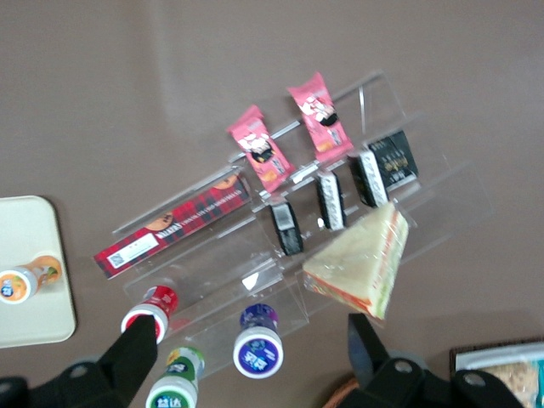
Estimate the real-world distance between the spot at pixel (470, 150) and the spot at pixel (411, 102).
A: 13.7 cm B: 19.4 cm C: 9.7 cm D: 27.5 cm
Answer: A
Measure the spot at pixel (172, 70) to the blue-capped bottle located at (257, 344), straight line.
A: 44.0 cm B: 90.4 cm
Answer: A
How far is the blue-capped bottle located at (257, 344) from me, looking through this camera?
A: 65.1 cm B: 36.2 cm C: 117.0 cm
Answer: B
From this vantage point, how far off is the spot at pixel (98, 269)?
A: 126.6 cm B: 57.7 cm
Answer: B
